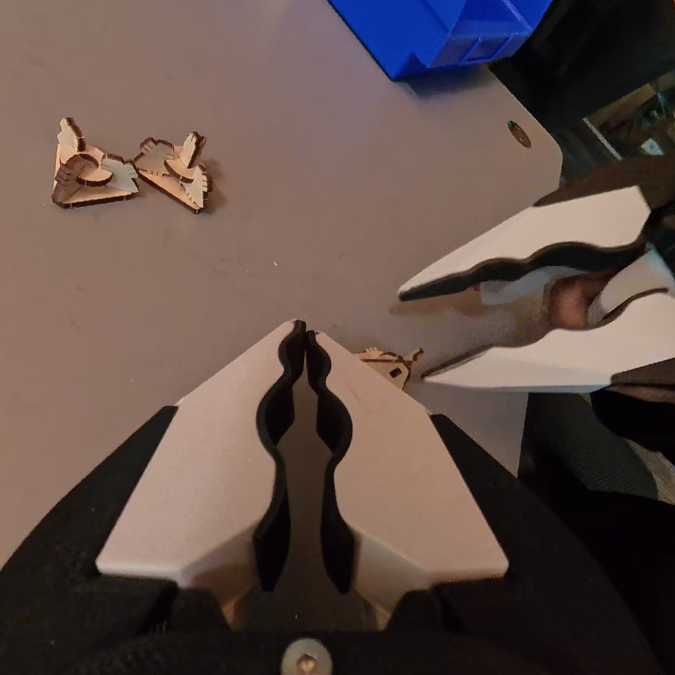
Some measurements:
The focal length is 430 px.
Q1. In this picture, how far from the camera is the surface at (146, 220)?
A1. approximately 6.9 inches

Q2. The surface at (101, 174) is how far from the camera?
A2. approximately 6.3 inches

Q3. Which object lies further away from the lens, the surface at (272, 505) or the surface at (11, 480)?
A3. the surface at (11, 480)

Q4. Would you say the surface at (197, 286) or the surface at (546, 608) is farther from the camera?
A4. the surface at (197, 286)

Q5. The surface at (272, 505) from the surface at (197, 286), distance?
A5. approximately 4.8 inches

